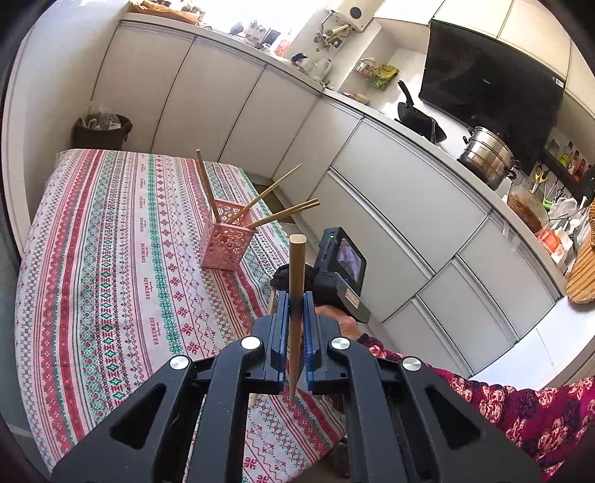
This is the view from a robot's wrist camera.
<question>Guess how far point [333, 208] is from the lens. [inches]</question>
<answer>43.8 in</answer>
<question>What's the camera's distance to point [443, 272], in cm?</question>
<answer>71.4 cm</answer>
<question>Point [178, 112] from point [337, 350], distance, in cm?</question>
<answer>120.2 cm</answer>
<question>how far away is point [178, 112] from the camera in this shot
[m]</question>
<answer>0.873 m</answer>
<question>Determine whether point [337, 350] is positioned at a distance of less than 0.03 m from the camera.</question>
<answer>No</answer>
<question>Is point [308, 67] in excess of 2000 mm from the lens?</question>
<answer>No</answer>
